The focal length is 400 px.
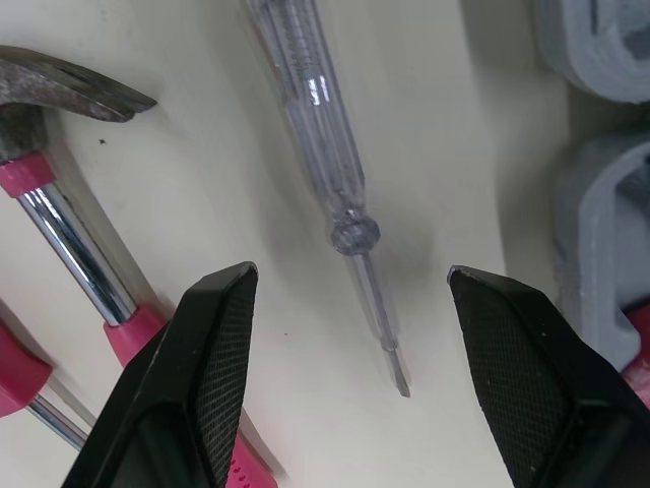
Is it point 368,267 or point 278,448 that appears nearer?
point 368,267

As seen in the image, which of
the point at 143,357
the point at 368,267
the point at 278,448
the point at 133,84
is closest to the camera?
the point at 143,357

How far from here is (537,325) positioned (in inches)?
2.73

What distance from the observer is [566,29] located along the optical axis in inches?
2.61

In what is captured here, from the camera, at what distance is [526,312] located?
74mm

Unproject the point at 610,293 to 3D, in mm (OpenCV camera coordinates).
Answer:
(63, 10, 87)

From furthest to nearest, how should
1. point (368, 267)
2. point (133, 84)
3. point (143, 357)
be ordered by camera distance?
1. point (368, 267)
2. point (133, 84)
3. point (143, 357)

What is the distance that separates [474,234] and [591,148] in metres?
0.032

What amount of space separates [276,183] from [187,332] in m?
0.045

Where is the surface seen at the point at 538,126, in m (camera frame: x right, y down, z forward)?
(0.048, -0.027, 0.088)

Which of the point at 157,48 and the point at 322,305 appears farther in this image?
the point at 322,305

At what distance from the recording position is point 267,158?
9.5 centimetres

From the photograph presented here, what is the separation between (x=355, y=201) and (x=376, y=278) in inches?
0.92

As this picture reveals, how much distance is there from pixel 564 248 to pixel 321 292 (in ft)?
0.202

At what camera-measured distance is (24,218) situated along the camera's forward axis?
0.336ft

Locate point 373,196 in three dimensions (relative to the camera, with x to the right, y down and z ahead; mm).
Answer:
(12, -13, 99)

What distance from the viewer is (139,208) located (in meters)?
0.103

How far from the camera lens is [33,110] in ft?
0.288

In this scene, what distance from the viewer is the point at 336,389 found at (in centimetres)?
13.4

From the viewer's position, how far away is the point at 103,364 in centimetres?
12.9

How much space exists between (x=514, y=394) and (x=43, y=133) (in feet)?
0.377

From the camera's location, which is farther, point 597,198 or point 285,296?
point 285,296
